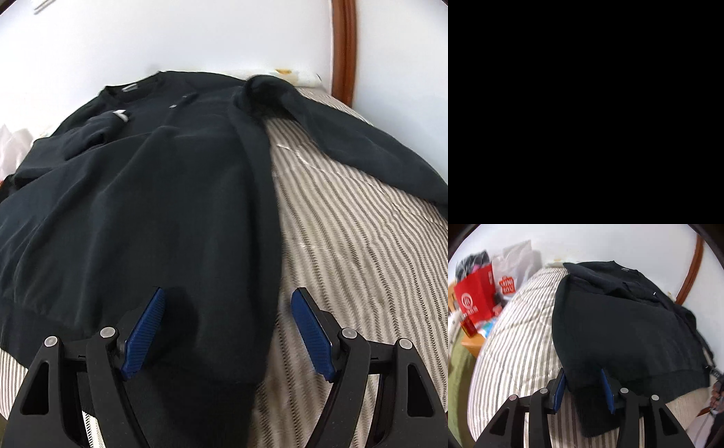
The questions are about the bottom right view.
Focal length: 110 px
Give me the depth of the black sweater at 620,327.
16.5 cm
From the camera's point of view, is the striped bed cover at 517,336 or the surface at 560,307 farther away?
The surface at 560,307
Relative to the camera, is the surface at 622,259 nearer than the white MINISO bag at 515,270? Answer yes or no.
No
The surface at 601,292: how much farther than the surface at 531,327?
7.3 cm
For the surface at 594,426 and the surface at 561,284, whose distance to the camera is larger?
The surface at 561,284
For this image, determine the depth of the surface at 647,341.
15.7 cm
